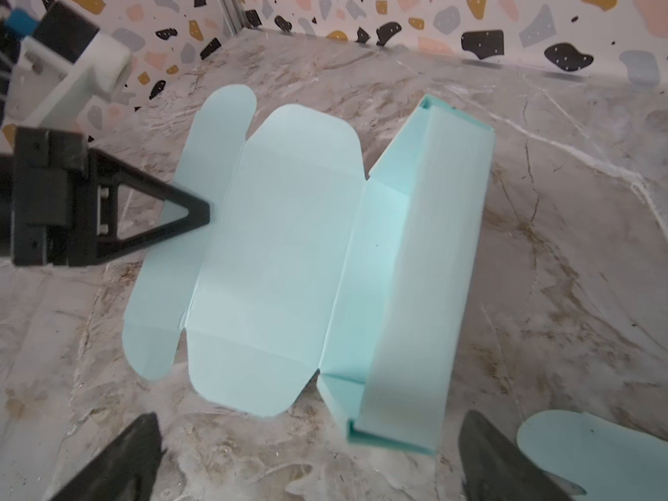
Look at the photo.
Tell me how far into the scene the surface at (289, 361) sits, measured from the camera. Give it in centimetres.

23.9 cm from the camera.

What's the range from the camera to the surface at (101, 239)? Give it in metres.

I'd say 0.190 m.

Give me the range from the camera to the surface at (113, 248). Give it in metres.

0.193 m from the camera.

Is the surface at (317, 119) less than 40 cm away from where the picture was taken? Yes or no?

Yes.

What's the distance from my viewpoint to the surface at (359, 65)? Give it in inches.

19.6 in or so.

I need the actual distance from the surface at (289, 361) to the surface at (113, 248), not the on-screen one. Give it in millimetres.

Close to 132 mm.

